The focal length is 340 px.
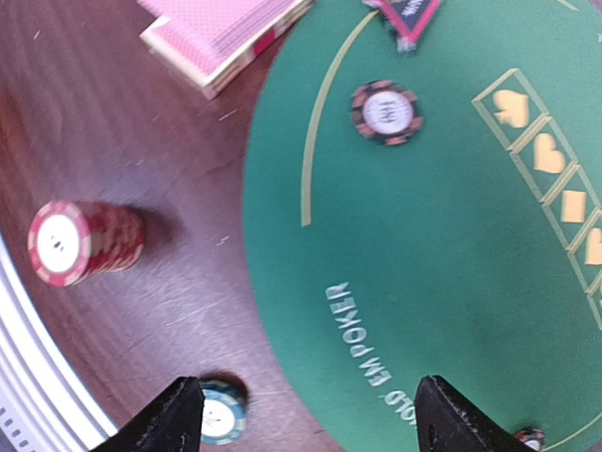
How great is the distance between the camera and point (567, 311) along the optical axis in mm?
196

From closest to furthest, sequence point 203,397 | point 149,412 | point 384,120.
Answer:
point 149,412, point 203,397, point 384,120

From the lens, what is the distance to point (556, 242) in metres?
0.20

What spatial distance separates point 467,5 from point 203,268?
0.27m

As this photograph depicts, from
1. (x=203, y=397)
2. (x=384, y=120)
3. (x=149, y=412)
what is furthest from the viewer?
(x=384, y=120)

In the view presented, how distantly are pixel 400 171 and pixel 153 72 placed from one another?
0.565ft

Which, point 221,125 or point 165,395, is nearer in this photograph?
point 165,395

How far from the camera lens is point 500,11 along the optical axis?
0.20 meters

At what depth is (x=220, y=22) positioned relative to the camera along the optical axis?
0.16 meters

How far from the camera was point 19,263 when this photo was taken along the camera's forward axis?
186 millimetres

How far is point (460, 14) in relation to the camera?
0.654ft

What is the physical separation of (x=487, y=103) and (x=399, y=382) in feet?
0.64

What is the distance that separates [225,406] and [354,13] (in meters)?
0.26

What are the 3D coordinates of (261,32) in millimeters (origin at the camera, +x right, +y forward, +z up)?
(-24, 177, 115)

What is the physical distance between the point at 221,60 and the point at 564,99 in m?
0.26

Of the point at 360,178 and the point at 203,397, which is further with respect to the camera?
the point at 360,178

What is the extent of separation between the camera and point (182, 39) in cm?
16.8

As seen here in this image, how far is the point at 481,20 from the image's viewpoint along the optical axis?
200mm

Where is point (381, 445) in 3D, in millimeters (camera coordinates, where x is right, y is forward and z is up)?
(54, 189, -147)

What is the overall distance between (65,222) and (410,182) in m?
0.19

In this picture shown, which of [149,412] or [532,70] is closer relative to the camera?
[149,412]

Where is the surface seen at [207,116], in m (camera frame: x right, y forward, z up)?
(-0.057, 0.193, 0.066)

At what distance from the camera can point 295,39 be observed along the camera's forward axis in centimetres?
19.4
